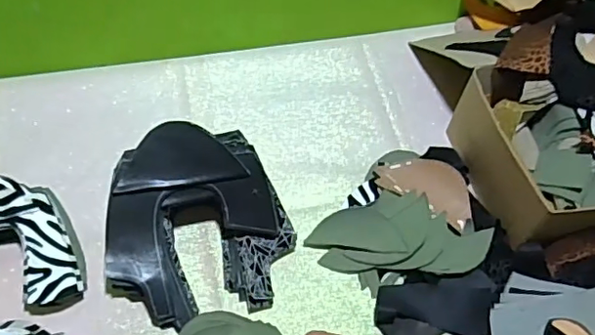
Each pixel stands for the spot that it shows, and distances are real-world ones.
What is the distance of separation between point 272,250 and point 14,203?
11.25 inches

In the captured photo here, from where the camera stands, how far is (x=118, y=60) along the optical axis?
2.583 feet

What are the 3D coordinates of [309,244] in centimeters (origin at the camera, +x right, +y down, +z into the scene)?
(1.3, 9.0, 64.4)

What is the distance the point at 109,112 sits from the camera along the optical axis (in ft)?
2.456

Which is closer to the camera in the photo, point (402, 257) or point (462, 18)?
point (402, 257)

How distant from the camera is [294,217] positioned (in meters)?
0.662

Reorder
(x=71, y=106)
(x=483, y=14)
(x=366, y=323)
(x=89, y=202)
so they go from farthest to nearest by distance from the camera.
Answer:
(x=483, y=14), (x=71, y=106), (x=89, y=202), (x=366, y=323)

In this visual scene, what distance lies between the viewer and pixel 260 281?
599mm

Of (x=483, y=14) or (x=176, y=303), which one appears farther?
(x=483, y=14)

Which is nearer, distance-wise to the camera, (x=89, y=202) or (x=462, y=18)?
(x=89, y=202)

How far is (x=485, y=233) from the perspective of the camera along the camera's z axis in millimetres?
633

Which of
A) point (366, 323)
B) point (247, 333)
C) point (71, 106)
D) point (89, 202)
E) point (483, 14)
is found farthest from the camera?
point (483, 14)

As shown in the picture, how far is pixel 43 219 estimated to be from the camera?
23.21 inches

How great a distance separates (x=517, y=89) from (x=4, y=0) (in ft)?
2.032

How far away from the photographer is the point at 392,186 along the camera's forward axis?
0.681 meters

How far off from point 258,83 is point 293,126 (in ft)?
0.286

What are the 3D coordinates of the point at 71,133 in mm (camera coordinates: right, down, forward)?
(-299, -45, 729)

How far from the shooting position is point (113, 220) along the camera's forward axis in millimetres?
577

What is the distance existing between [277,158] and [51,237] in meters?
0.285

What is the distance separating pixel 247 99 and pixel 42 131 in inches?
10.81

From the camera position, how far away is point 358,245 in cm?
63.5

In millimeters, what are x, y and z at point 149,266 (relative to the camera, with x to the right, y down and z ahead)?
(-157, 105, 581)

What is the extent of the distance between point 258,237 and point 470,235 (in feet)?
0.781
